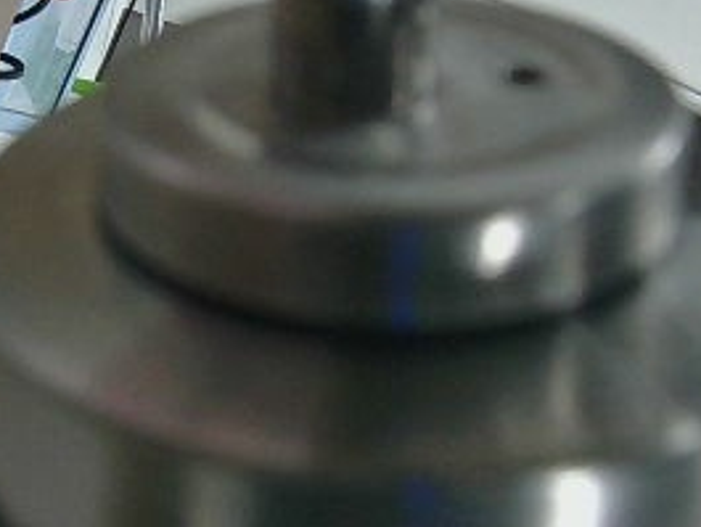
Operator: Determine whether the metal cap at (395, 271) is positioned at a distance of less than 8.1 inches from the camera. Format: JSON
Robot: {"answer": true}
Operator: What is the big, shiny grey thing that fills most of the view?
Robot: It looks like the top of a metal container, with a round lid or cap.
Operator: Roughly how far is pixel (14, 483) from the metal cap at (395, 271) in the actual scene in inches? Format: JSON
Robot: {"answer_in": 2.4}
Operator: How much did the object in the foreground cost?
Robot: I can't tell its price from the photo.
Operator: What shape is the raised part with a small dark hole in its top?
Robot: Round, like a disc
